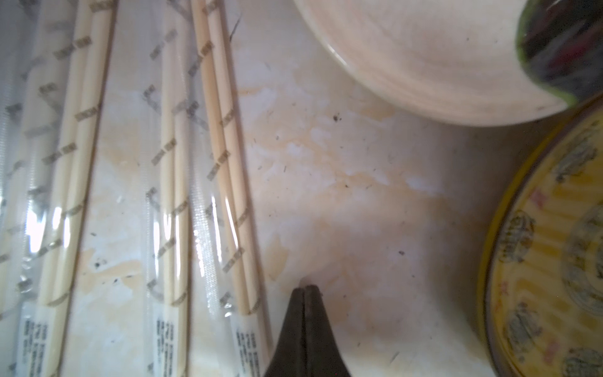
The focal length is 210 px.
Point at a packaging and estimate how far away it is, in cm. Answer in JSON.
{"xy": [195, 190], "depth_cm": 9.3}
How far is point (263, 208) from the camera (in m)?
0.096
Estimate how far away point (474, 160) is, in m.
0.096
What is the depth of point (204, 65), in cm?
8.8
